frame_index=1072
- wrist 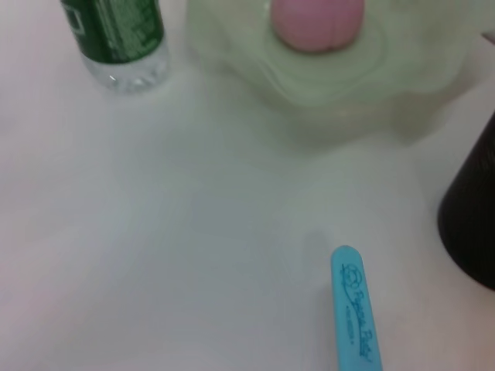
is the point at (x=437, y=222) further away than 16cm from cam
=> yep
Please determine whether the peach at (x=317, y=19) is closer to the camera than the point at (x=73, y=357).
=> nope
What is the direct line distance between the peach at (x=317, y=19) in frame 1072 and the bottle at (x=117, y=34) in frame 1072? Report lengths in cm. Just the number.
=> 13.0
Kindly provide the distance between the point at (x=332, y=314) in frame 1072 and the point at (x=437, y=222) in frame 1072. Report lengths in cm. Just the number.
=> 8.3
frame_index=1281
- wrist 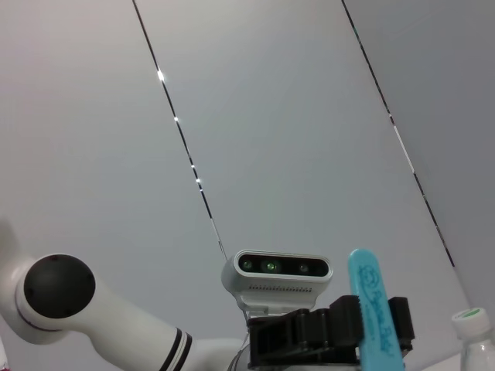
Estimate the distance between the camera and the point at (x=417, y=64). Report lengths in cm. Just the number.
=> 79.9
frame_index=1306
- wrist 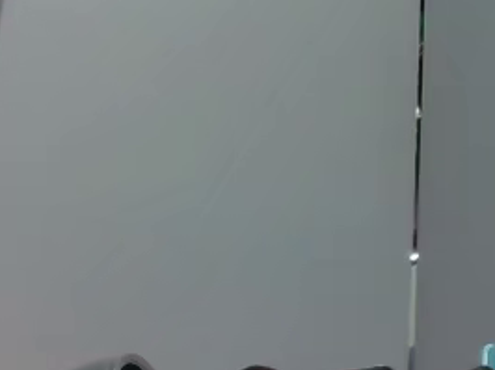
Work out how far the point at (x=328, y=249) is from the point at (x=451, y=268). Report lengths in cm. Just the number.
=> 10.9
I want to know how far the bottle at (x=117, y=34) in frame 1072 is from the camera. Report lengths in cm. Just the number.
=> 28.3
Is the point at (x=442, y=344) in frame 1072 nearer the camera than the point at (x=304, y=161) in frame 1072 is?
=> yep
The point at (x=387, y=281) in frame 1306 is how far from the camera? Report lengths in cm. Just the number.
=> 102.3
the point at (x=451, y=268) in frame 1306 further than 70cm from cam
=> yep
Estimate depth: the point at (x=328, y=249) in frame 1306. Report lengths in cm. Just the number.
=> 100.7
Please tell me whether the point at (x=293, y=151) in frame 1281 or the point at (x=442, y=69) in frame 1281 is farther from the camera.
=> point at (x=293, y=151) in frame 1281
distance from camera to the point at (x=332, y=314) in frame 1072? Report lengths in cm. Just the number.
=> 24.4
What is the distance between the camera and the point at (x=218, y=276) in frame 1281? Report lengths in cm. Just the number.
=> 85.1
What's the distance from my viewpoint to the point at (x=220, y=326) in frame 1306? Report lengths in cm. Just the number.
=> 95.5
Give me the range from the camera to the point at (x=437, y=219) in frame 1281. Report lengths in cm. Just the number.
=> 89.6
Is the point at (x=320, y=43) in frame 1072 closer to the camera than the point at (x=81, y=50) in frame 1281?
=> yep
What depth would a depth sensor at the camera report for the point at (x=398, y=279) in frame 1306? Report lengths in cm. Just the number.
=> 102.8
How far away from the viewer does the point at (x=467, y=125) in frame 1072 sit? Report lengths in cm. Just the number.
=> 30.9
